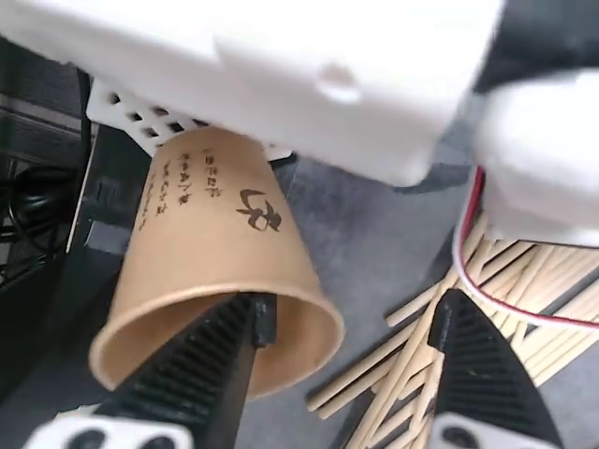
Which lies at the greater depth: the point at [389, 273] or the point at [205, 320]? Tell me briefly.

It would be the point at [389, 273].

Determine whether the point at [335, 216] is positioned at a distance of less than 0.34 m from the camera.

yes

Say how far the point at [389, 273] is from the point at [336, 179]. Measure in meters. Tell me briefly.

Just about 0.058 m.

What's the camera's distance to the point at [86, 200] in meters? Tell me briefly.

Around 0.192 m.

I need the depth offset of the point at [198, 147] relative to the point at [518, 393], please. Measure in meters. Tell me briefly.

The gap is 0.080 m.

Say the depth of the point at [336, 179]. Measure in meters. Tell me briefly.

0.211 m or so.

